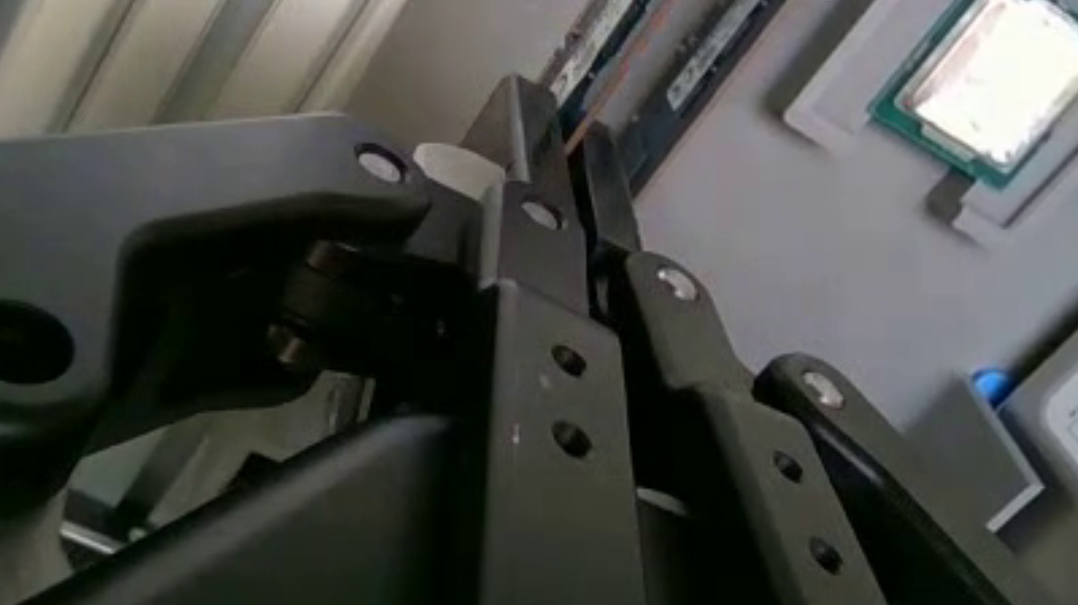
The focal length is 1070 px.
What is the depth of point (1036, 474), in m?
0.24
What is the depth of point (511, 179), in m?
0.13
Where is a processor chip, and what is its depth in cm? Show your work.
Pixel: (1006, 63)
Opposite edges: (938, 153), (1058, 4)
Apparent size = √((1058 - 938)² + (153 - 4)²) = 191 px
Actual size ≈ 3.6 cm
Depth = focal length × actual size / apparent size = 1070 × 3.6 / 191 = 20.2 cm
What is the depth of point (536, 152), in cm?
14.3
